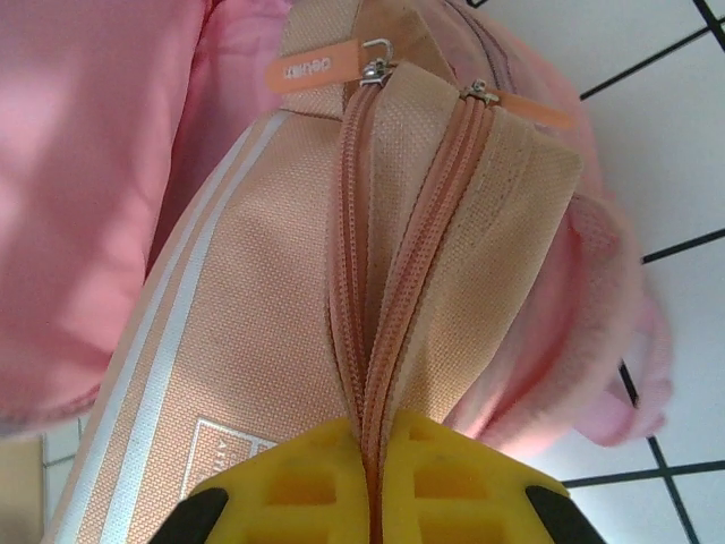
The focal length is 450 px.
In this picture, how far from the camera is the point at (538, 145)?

10 centimeters

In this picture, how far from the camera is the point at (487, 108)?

9 centimeters

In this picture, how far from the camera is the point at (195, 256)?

11 centimeters

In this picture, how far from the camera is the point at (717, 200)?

22 centimeters

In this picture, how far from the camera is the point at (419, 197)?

9 centimeters

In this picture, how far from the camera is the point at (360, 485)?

6 centimeters

